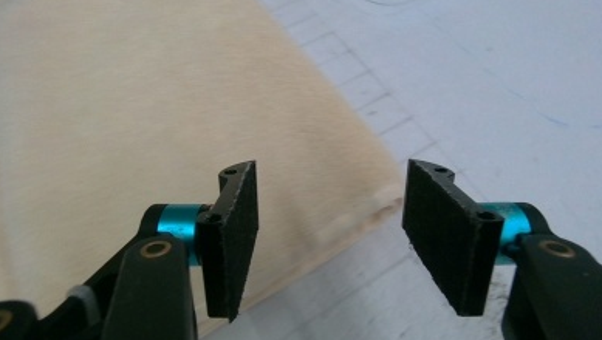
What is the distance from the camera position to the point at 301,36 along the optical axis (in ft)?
0.709

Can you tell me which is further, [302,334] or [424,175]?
[302,334]

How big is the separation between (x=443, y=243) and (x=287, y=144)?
0.107m

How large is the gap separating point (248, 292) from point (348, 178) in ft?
0.233

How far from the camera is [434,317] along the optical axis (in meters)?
0.142

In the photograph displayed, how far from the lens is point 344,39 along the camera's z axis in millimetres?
213

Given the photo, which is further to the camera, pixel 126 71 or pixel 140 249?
pixel 126 71

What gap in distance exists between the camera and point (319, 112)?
0.183 metres

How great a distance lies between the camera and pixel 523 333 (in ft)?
0.212

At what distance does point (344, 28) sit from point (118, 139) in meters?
0.152

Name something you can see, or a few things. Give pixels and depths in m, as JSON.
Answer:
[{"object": "mat", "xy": [164, 102], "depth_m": 0.193}]

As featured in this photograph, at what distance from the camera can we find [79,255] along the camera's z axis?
15.5 cm

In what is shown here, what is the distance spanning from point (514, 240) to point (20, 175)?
0.220 metres

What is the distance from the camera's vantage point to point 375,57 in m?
0.206

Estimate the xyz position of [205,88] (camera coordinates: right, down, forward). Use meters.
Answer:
(-0.056, -0.048, 0.197)

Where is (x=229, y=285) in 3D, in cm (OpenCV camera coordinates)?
(-1.6, 2.5, 7.3)

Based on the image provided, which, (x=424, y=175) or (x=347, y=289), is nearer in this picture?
(x=424, y=175)

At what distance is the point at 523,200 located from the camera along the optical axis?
0.537ft
